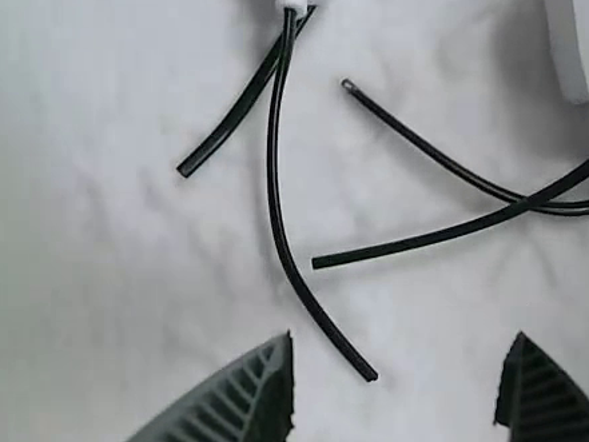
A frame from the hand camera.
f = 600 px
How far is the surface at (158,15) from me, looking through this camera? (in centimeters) 22.0
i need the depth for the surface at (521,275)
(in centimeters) 18.8
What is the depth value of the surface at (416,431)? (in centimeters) 19.0
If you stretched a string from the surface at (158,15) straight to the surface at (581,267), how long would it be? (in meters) 0.167
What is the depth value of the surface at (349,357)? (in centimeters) 19.3
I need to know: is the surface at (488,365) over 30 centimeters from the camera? No.
